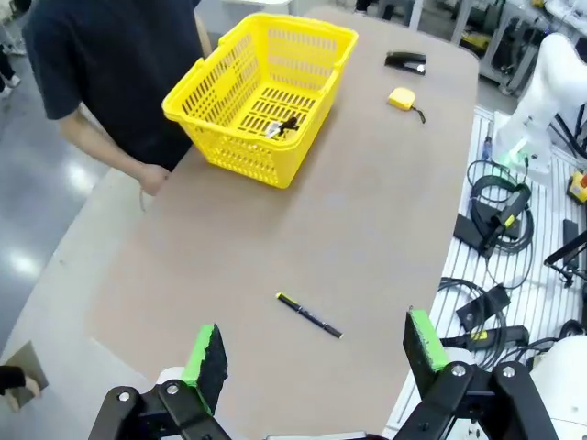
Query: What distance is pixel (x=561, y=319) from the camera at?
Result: 64.6 centimetres
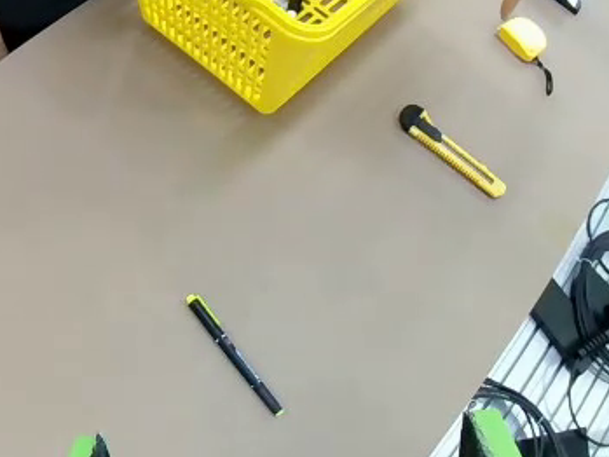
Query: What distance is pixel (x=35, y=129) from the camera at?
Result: 58.9 centimetres
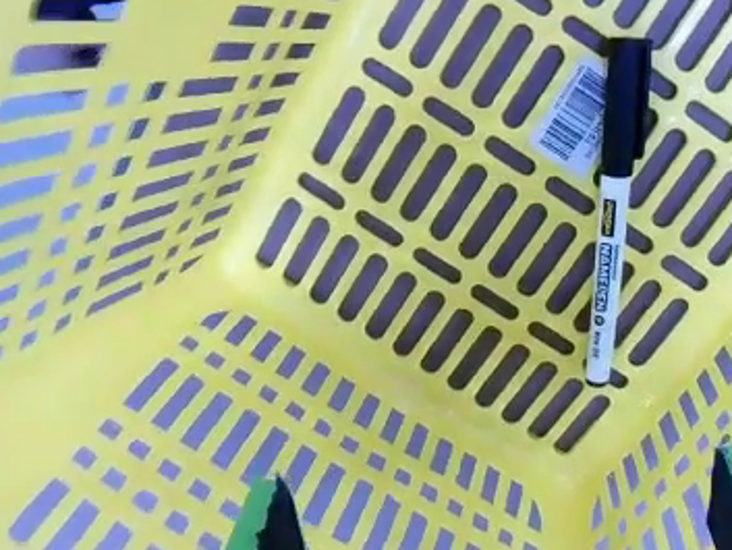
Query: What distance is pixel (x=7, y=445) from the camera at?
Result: 21.0 centimetres
